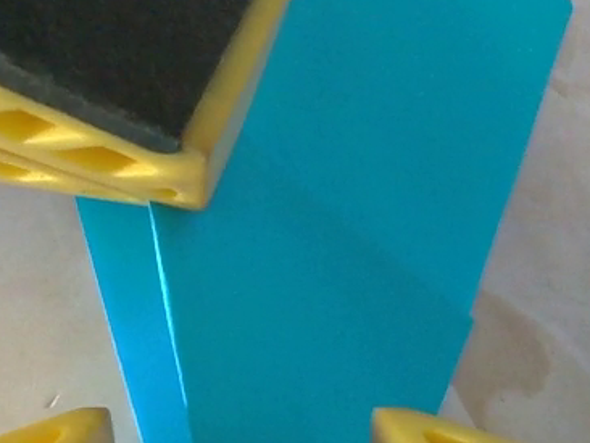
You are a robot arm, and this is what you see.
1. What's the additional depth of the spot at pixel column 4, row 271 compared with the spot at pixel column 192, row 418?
roughly 2.1 centimetres
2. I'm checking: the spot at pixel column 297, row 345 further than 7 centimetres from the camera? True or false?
true
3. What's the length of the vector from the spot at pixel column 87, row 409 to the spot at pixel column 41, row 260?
roughly 5.0 centimetres
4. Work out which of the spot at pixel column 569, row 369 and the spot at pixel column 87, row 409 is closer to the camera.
the spot at pixel column 87, row 409
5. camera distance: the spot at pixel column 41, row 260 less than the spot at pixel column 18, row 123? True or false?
false
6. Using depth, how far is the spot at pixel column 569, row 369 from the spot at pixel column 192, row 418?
roughly 8.4 centimetres
